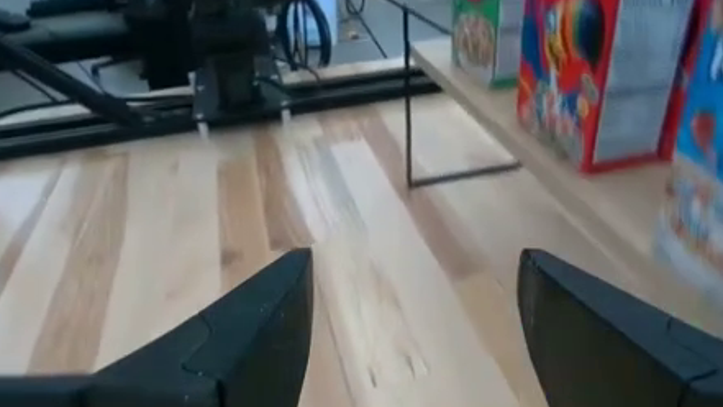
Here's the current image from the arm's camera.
How far back from the lens is the spot at column 704, row 215 (centimetres)? Roughly is fine. 18
Straight-line distance, the spot at column 227, row 319 to the spot at column 177, row 155 (centimetres)? Roughly is fine. 61
distance from camera to the spot at column 158, row 310 (centimetres)? Roughly is fine. 42
